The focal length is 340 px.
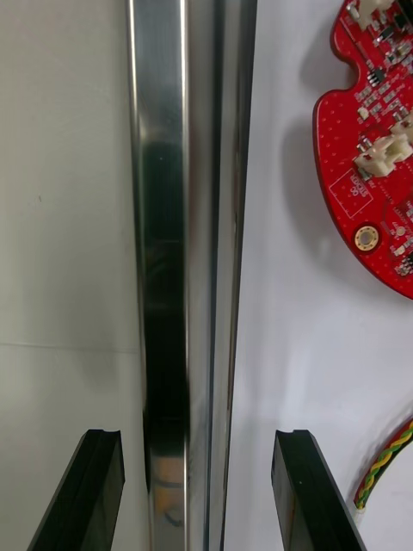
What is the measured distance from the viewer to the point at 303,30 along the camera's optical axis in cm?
8.2

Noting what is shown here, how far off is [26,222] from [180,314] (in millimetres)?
60

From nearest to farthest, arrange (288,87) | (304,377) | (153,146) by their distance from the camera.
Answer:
1. (153,146)
2. (288,87)
3. (304,377)

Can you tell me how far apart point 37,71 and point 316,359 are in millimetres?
115

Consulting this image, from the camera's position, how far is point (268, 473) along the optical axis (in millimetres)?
124

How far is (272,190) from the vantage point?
0.307 feet

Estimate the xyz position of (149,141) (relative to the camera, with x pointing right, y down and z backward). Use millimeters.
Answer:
(-9, -25, -63)

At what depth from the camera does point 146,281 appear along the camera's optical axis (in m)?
0.07

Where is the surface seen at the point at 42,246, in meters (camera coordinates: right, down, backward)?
(-0.047, -0.009, -0.102)

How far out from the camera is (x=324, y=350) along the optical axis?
0.354ft

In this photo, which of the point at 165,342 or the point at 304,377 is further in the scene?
the point at 304,377

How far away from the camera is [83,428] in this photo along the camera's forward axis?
0.400 feet

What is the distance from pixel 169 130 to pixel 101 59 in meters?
0.04

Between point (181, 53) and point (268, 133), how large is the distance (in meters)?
0.04

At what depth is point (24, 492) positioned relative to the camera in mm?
132

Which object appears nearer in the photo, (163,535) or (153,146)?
(153,146)

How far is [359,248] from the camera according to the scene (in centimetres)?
8.2

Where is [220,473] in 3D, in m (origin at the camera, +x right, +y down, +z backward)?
(0.008, 0.070, -0.120)

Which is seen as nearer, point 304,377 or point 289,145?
point 289,145

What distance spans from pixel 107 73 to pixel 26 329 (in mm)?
81

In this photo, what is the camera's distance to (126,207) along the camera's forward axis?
0.320 feet

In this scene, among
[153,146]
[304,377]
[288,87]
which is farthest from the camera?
[304,377]

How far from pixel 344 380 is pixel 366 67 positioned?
0.292 feet
